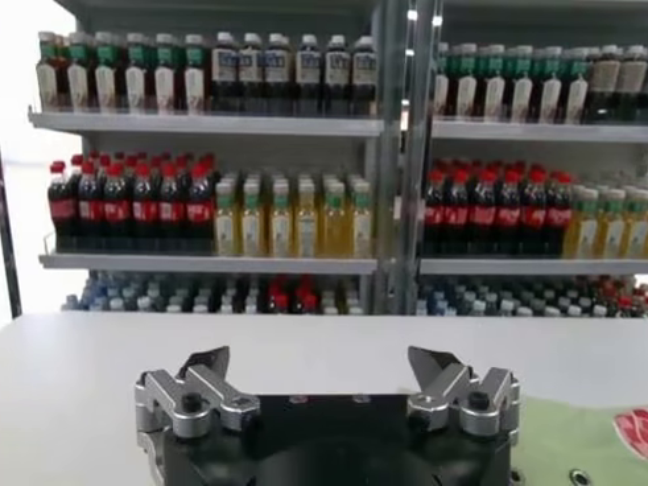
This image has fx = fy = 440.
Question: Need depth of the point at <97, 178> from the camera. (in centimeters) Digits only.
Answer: 109.2

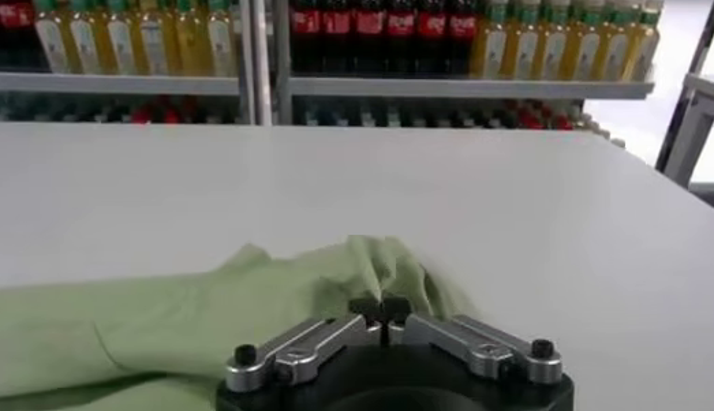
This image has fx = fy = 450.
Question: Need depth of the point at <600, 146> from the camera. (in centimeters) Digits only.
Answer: 52.4

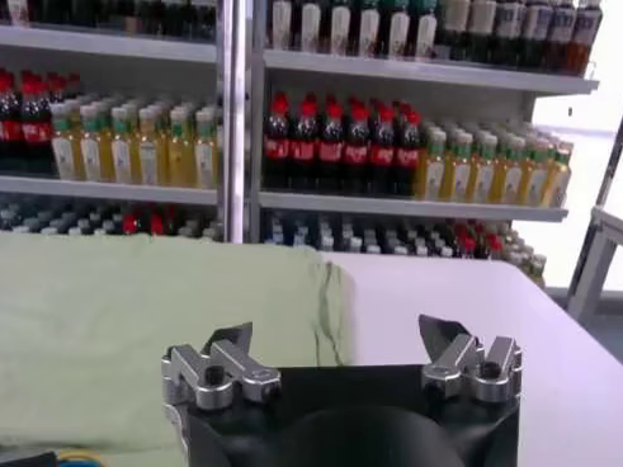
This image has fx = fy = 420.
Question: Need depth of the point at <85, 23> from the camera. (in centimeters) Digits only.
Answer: 104.9

